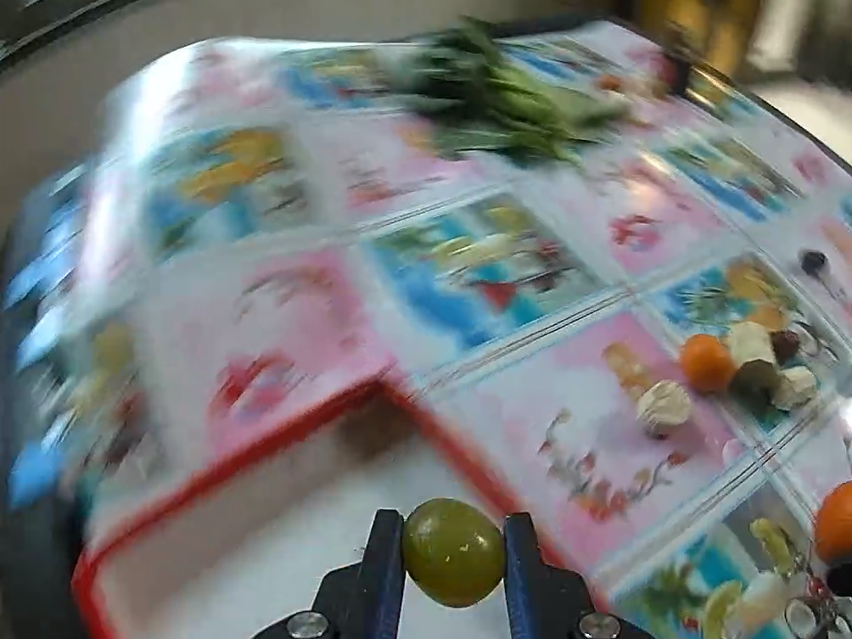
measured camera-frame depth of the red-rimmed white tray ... 0.24 m
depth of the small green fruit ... 0.11 m
